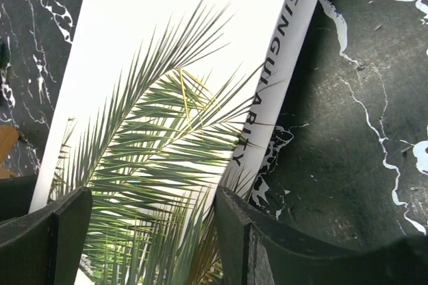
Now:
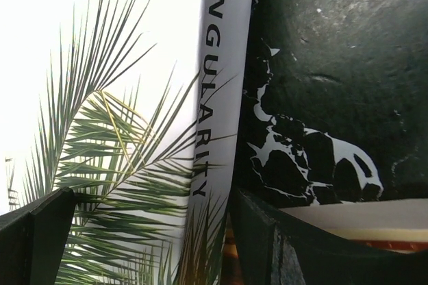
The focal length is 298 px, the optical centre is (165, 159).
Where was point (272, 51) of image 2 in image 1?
[286, 191]
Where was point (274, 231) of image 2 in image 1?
on the gripper
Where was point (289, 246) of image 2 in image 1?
on the gripper
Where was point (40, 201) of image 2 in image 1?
on the gripper
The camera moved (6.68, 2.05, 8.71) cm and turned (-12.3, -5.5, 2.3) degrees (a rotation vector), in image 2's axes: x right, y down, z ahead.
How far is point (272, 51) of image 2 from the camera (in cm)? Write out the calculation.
Match in image 1: (286, 191)
Lens distortion: small
Without the rotation = (286, 191) rotated by (12.3, 5.5, -2.3) degrees = (321, 121)
Parallax in y = 121 - 51 = 70 px
Pixels from centre = 121 - 159 = -38 px
Depth = (focal length × move down - pixels from centre × move ahead) / parallax = (298 × 2.05 - (-38) × 8.71) / 70 = (610.9 - (-330.98)) / 70 = 941.88 / 70 = 13.5 cm
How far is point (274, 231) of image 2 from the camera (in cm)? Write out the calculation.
Match in image 1: it moves with the camera, so can't triangulate
Estimated depth ≈ 9.0 cm
